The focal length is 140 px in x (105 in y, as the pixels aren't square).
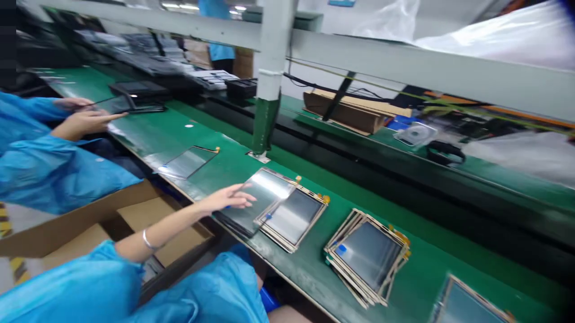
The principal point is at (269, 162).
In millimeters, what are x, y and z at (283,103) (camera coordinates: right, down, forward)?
(117, -645, 1179)

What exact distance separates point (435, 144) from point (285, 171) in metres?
1.170

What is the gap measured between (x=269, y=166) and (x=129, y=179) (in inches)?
25.00

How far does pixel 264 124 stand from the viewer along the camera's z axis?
0.427 metres

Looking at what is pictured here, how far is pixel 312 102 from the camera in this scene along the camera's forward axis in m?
1.052

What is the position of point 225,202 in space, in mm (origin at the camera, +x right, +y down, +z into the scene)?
(-102, 122, 333)

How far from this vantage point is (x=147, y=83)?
928 millimetres

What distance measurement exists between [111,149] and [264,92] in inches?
33.19

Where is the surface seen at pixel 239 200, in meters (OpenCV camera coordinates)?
(-0.072, 0.122, 0.345)

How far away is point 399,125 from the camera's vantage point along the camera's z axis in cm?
240.3

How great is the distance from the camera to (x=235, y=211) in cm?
41.6

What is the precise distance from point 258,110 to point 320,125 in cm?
75.6

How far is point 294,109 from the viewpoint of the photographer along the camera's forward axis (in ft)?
3.773

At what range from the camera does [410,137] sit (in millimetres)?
923

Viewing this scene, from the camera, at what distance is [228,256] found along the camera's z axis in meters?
0.490

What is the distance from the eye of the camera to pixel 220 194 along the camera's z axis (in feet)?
1.145
